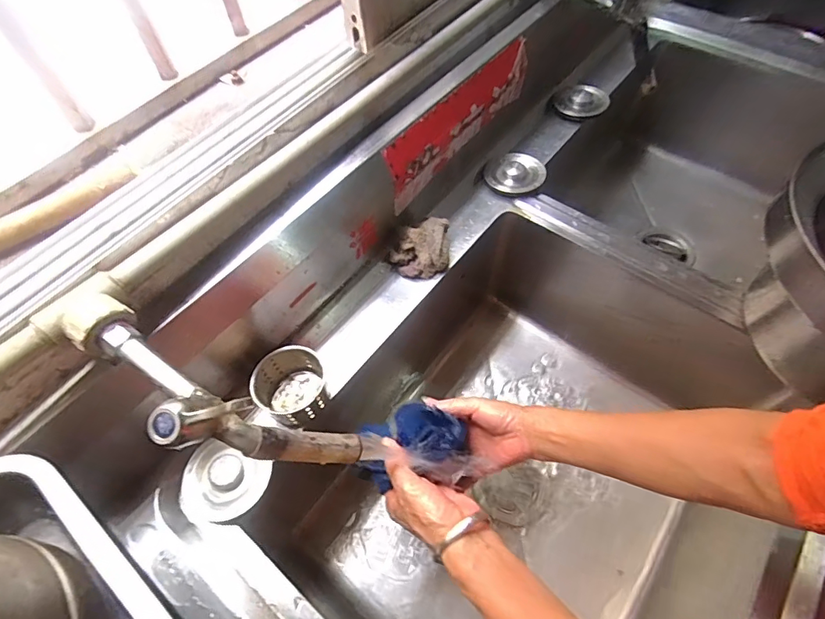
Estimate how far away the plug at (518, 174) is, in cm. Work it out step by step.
Edges: (482, 174), (546, 174)
Real size ≈ 9.3 cm
Size in pixels = 546 - 482 = 64 px
Focal length ≈ 460 px
Distance = focal length * real size / size in pixels = 460 * 9.3 / 64 = 66.8 cm
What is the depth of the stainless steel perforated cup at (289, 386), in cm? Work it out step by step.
Edges: (290, 345), (291, 428)
Real size ≈ 8.8 cm
Size in pixels = sqrt((291 - 290)^2 + (428 - 345)^2) = 83 px
Distance = focal length * real size / size in pixels = 460 * 8.8 / 83 = 48.8 cm
